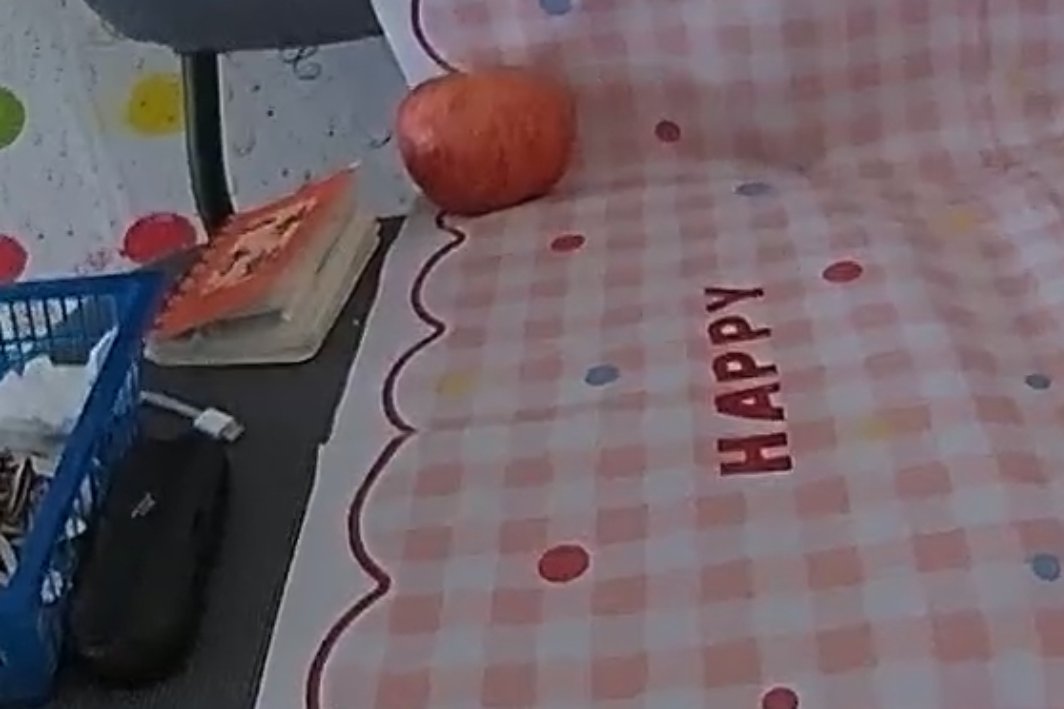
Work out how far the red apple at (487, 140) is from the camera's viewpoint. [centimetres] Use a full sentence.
The red apple at (487, 140) lies at roughly 50.3 centimetres from the camera.
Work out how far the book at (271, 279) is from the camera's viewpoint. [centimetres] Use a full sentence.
The book at (271, 279) lies at roughly 44.1 centimetres from the camera.
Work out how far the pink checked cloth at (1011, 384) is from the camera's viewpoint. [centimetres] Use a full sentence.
The pink checked cloth at (1011, 384) lies at roughly 38.2 centimetres from the camera.
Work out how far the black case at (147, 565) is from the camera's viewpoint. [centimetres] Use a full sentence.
The black case at (147, 565) lies at roughly 33.3 centimetres from the camera.
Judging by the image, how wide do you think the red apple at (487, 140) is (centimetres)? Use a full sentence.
The breadth of the red apple at (487, 140) is about 8.4 centimetres.
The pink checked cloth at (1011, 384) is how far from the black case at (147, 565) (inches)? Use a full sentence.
Going straight from the black case at (147, 565) to the pink checked cloth at (1011, 384) covers 11.2 inches.
